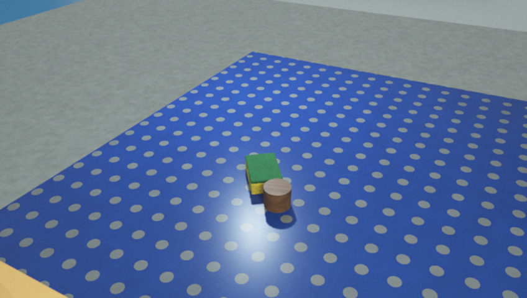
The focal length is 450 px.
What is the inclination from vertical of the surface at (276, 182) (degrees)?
90
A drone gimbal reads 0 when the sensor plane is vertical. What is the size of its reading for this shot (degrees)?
32
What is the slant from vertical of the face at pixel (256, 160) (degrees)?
90
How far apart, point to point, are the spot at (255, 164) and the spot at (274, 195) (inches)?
4
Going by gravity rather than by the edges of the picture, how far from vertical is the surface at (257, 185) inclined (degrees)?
1
